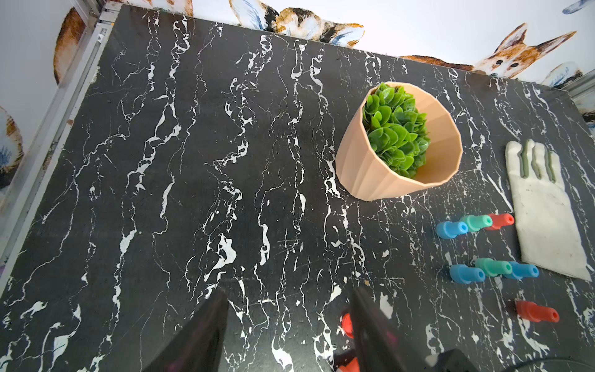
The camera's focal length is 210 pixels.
**Question:** how far in front of the tool tip is the red cap at (536, 313), along the approach
I need it in inches.
**Answer:** 5.1 inches

**Question:** Gripper needs to face the red cap at (536, 313). What's the shift across and up/down, in inches?
**Answer:** 14.3 inches right, then 8.4 inches down

**Question:** By how much, and which way, is the potted plant off to the side of the gripper, in inches?
**Answer:** 4.5 inches right

